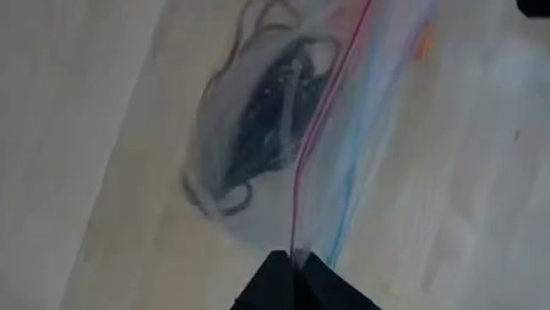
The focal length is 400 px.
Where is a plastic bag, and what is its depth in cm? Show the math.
Location: (289, 132)
Edges: (223, 67), (383, 126)
Size in pixels = √((383 − 223)² + (126 − 67)²) = 171 px
Real size ≈ 12.9 cm
Distance from the camera = focal length × real size ÷ size in pixels = 400 × 12.9 ÷ 171 = 30.2 cm
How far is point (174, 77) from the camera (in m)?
0.261
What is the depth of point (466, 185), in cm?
32.9
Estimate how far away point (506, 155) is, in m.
0.339
